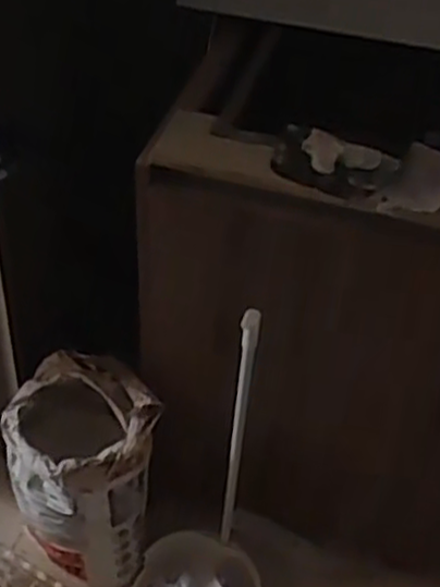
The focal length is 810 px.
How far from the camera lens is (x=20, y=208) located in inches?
49.97

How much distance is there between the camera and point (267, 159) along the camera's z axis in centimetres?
96.8

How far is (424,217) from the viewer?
0.935 metres

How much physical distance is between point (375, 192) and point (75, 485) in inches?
24.96

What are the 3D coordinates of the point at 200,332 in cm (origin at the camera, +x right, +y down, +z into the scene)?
(-3.1, 6.3, 129.1)

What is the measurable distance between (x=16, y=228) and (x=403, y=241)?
611mm

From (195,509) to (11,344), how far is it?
0.458 m

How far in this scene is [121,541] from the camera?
1339 millimetres

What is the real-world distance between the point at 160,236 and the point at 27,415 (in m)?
0.458

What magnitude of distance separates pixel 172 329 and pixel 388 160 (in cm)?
46.8

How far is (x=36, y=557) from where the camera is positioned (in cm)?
147.9

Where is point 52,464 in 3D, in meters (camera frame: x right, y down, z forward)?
(-0.254, 0.260, 1.201)

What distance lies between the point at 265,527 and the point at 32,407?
481 millimetres

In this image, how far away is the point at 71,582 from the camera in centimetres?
141.9

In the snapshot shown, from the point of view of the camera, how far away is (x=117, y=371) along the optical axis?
1.277m

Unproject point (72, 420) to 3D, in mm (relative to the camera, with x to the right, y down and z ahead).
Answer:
(-256, 221, 1378)

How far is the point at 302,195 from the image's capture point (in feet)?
3.161

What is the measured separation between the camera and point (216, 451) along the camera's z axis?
1.440 m
